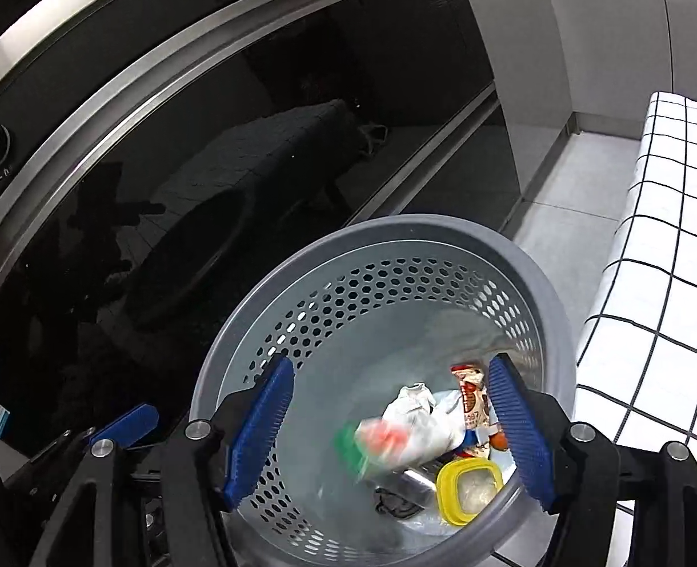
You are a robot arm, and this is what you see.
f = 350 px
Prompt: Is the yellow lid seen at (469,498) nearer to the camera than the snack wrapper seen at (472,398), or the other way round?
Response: The yellow lid.

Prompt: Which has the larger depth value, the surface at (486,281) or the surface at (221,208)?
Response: The surface at (221,208).

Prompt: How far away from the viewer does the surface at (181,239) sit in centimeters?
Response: 31.2 centimeters.

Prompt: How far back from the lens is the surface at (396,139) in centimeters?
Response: 44.2 centimeters.

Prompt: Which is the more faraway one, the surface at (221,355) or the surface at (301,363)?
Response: The surface at (301,363).

